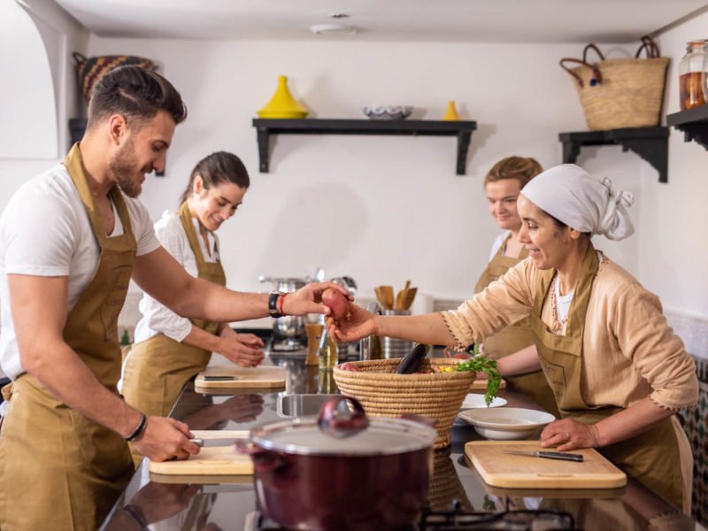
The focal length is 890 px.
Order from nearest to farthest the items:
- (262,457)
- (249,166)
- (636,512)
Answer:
(262,457) → (636,512) → (249,166)

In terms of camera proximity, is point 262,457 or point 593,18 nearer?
point 262,457

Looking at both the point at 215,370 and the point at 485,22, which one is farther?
the point at 485,22

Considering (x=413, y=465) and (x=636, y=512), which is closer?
(x=413, y=465)

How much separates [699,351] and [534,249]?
6.27 ft

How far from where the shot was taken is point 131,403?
3174 mm

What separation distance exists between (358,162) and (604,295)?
2891 mm

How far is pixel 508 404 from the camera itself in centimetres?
255

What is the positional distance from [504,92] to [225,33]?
1509 mm

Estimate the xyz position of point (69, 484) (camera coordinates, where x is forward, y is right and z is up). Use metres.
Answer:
(1.93, -0.62, -0.47)

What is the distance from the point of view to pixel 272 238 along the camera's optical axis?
16.0 feet

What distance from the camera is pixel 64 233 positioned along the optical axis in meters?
1.84

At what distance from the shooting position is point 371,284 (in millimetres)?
4855

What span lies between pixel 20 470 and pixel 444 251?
321 centimetres

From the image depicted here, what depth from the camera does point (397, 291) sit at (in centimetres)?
484

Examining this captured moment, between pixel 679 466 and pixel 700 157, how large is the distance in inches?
82.2

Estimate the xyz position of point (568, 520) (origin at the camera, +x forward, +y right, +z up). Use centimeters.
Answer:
(142, 34, -41)

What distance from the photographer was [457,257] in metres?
4.85

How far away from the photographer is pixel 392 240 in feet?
16.0

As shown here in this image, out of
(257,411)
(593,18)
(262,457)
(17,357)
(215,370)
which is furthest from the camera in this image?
(593,18)

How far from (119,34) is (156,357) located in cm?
223

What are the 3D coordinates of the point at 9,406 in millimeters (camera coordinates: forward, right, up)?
(2018, -780, -320)

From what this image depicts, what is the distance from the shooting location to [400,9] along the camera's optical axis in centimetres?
395
